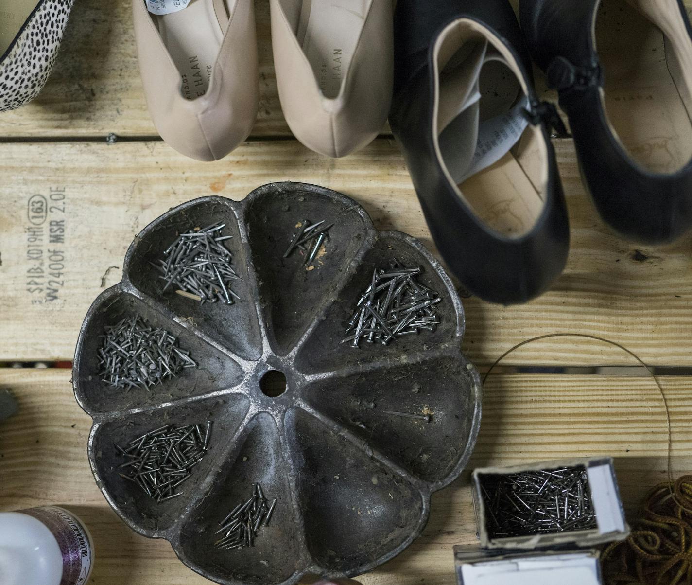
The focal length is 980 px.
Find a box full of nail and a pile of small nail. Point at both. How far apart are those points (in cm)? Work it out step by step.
Box full of nail: pixel (548, 504), depth ≈ 72.0 cm
Pile of small nail: pixel (538, 502), depth ≈ 72.1 cm
Gap in the image plane ≈ 0.8 cm
Depth gap = 72.1 − 72.0 = 0.1 cm
Distance = √(gap in the image plane² + depth gap²) = √(0.8² + 0.1²) = 0.8 cm
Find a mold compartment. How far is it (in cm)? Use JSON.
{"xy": [406, 397], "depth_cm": 75.6}
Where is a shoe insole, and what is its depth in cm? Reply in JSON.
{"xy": [491, 144], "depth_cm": 72.1}
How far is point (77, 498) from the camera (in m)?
0.769
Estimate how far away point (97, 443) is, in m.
0.718
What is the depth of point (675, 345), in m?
0.768
